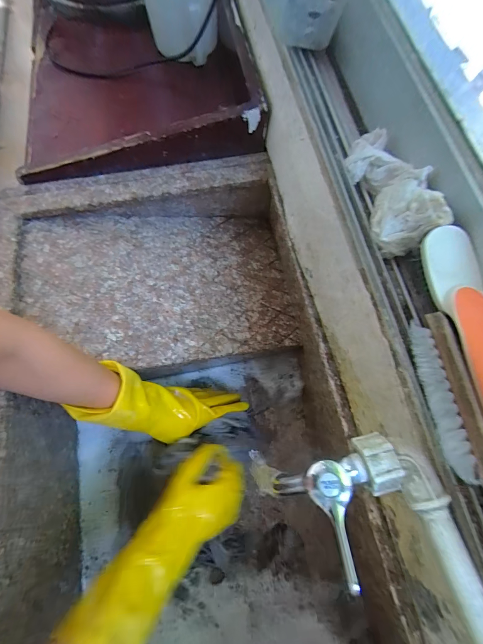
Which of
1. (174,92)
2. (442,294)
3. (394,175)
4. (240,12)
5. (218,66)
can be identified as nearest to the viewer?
(442,294)

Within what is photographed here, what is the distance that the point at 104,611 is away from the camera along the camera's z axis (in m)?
0.30

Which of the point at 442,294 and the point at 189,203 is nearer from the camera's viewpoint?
the point at 442,294

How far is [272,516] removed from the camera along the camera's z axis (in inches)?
21.35

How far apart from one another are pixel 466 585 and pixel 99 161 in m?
0.64

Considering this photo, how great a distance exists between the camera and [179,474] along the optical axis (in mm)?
423

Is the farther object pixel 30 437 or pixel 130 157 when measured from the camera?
pixel 130 157

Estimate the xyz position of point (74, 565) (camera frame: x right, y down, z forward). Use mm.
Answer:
(-273, 397, 486)

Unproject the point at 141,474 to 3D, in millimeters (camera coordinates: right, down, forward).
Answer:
(-187, 284, 556)

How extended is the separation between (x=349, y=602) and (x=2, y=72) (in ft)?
8.25

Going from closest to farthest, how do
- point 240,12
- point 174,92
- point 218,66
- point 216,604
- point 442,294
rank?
point 442,294 → point 240,12 → point 216,604 → point 218,66 → point 174,92

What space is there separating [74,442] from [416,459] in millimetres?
562

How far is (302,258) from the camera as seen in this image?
16.91 inches

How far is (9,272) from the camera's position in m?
0.44

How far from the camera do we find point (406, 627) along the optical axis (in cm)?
31.1

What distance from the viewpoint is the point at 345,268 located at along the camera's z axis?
0.33 metres

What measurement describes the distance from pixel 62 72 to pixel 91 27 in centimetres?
9.9

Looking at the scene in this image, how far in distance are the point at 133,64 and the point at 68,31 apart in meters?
0.13

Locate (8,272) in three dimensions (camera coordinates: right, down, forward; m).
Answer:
(-0.347, -0.074, 0.444)

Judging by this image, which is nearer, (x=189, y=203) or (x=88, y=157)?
(x=88, y=157)

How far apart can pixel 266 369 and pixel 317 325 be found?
0.22 meters

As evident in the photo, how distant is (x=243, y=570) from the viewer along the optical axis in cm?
50.7

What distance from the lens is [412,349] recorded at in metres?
0.24
